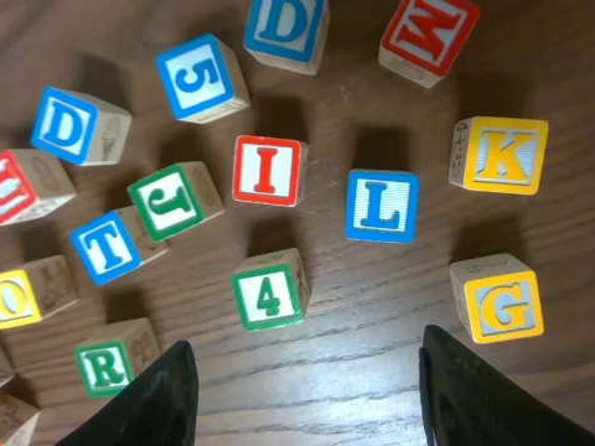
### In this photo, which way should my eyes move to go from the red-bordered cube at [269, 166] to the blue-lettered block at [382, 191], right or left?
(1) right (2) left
(1)

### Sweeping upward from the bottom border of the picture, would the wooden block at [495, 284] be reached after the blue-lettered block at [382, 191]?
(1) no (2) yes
(1)

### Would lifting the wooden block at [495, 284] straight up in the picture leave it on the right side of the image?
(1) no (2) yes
(2)

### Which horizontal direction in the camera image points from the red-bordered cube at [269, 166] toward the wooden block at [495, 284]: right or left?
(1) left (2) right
(2)

